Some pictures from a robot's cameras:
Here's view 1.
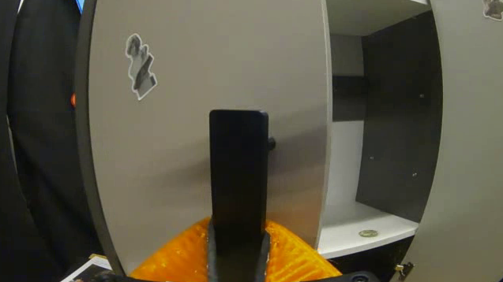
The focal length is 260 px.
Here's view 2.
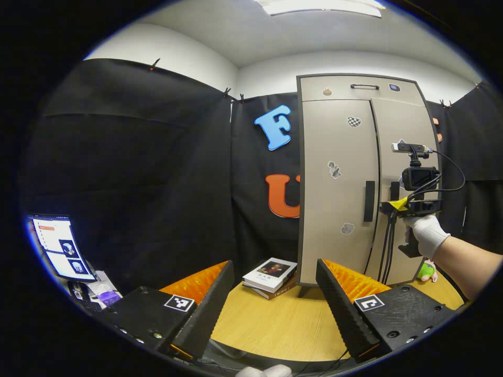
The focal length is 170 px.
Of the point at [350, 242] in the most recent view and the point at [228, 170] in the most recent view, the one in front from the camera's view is the point at [350, 242] in the most recent view.
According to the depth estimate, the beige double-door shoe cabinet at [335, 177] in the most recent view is 0.476 m from the camera.
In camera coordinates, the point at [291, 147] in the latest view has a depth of 0.984 m.
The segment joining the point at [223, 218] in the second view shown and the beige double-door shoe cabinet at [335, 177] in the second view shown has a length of 0.778 m.
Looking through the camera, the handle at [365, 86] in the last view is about 0.393 m away.
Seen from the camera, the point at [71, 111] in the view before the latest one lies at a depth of 0.604 m.
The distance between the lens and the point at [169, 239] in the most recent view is 0.778 m.
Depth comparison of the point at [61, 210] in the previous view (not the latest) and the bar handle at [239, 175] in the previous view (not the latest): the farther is the point at [61, 210] in the previous view (not the latest).
